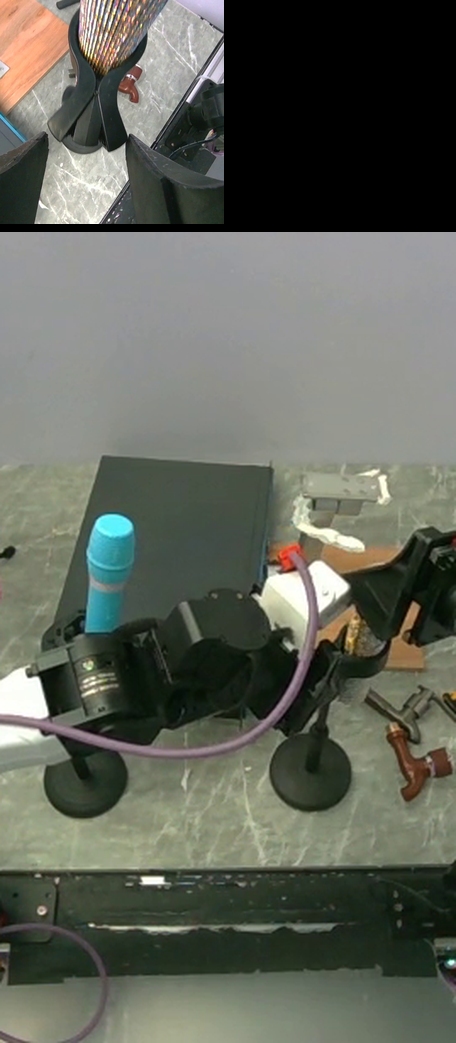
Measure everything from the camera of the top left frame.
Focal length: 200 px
To line up with the stand located at (104, 98), the gripper must shift right.
